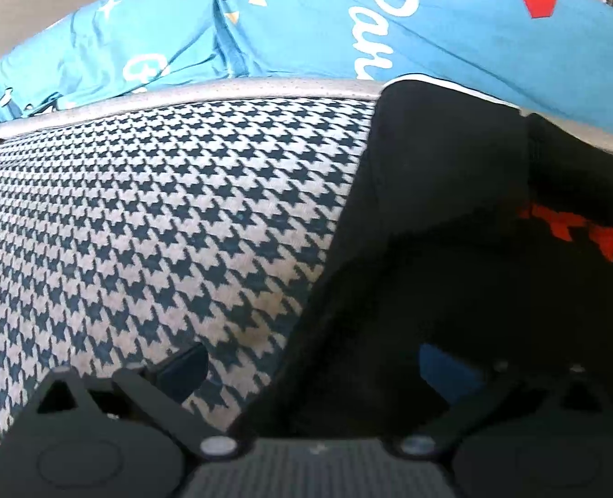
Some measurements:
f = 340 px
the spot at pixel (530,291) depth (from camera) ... 15 cm
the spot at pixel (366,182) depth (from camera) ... 21 cm
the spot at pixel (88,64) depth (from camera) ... 36 cm
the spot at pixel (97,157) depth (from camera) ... 30 cm
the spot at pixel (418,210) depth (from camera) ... 18 cm
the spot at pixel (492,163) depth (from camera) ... 18 cm
